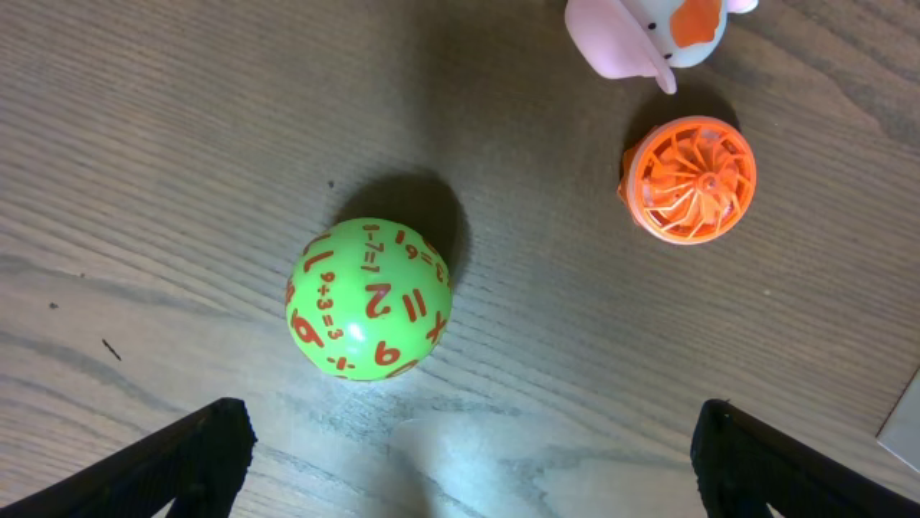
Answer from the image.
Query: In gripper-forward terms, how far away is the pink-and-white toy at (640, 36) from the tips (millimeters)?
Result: 108 mm
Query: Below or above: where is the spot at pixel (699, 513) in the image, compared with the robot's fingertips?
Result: Below
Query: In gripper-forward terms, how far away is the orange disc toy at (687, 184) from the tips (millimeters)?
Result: 110 mm
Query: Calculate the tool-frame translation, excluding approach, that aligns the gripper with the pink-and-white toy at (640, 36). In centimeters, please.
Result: Right: 6.2 cm, then up: 7.1 cm
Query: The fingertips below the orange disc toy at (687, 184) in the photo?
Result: Yep
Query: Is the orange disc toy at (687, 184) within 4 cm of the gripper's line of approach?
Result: Nope
